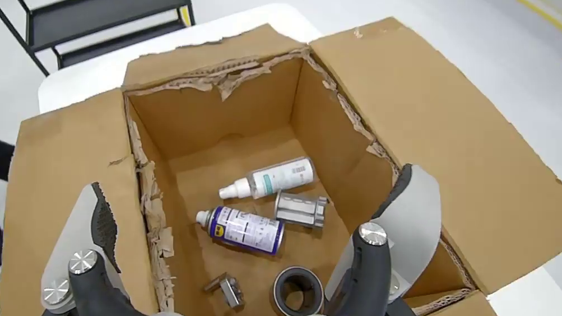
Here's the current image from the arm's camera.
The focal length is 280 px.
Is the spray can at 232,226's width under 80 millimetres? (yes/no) Yes.
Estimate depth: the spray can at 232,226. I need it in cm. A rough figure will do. Roughly 34 centimetres.
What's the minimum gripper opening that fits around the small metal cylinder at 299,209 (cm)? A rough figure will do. Roughly 4 centimetres.
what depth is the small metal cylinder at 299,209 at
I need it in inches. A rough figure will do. Roughly 14 inches.
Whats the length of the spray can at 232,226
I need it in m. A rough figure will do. Roughly 0.12 metres.
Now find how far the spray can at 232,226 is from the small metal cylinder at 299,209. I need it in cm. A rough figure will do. Roughly 9 centimetres.
